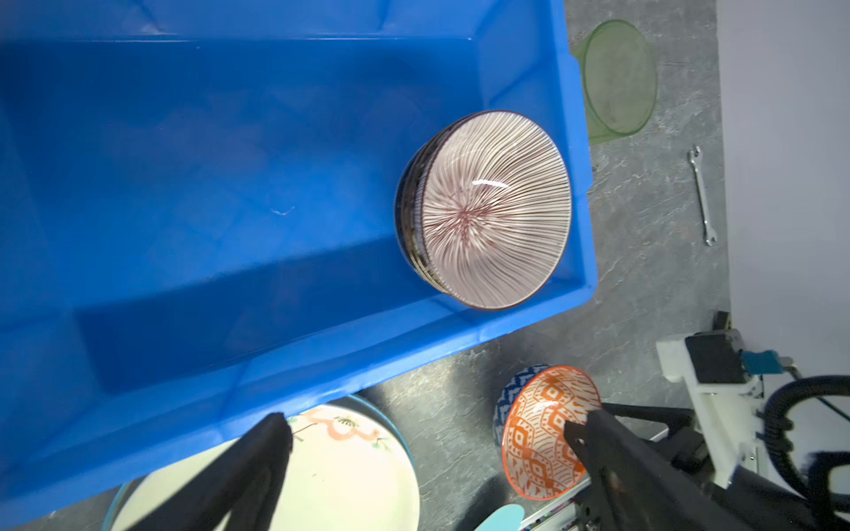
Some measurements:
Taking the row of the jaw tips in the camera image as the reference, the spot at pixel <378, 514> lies below it.
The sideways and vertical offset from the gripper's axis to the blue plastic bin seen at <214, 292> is 6.2 in to the left and 1.2 in down.
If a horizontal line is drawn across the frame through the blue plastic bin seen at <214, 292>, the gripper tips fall below it.
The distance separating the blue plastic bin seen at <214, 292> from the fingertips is 8.1 in.
